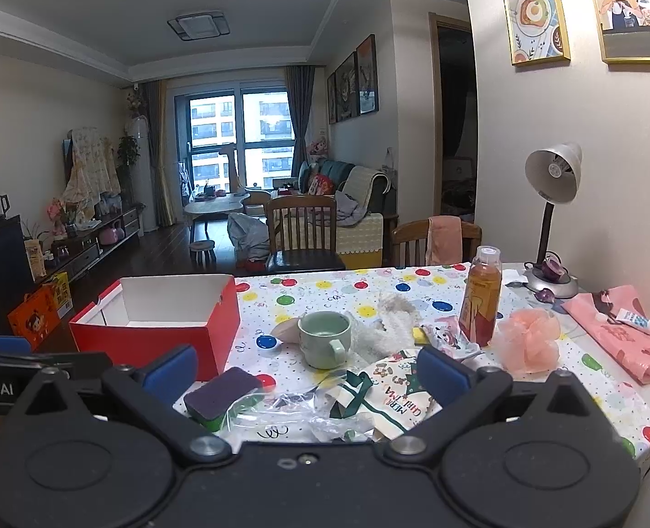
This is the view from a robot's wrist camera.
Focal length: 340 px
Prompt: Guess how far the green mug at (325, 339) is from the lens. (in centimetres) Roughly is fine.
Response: 51 cm.

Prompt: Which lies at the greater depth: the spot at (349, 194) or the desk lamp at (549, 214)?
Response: The spot at (349, 194).

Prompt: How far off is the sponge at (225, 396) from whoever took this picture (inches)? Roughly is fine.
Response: 17 in.

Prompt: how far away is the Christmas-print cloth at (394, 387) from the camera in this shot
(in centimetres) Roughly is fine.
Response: 45 cm.

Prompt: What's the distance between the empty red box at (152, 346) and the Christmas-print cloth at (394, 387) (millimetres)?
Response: 370 mm.

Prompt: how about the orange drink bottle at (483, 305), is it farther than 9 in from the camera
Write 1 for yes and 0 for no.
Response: 1

